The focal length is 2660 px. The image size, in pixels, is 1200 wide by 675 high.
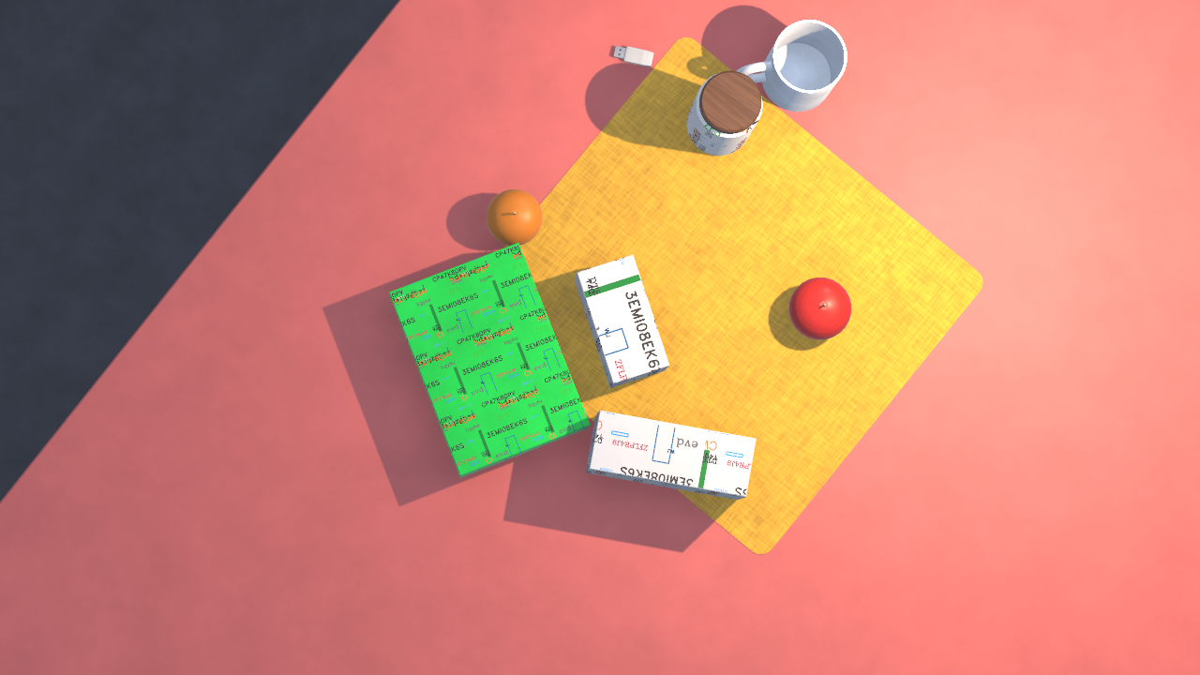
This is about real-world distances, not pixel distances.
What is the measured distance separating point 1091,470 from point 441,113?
0.804m

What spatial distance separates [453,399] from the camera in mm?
2793

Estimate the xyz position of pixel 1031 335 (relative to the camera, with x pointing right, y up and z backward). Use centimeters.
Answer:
(47.0, 0.3, -289.0)

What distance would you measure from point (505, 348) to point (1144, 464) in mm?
706

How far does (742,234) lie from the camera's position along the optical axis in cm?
288.3

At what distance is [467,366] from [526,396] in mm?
70

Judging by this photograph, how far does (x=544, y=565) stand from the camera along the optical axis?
2.840 metres

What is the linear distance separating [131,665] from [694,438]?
0.642 m

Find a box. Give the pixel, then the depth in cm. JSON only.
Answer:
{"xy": [622, 321], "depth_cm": 279.9}

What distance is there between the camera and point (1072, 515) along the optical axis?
287.3 centimetres

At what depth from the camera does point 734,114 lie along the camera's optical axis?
2751 millimetres

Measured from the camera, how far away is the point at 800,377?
9.423 feet

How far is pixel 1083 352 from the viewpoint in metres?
2.891

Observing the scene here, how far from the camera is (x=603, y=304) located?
2800 mm

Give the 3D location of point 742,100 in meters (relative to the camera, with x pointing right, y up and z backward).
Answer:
(0.148, 0.245, -2.753)
